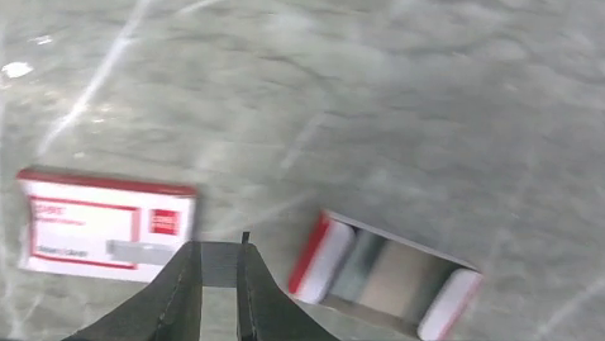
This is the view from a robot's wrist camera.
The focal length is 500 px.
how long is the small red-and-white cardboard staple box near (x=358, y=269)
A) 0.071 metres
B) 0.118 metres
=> A)
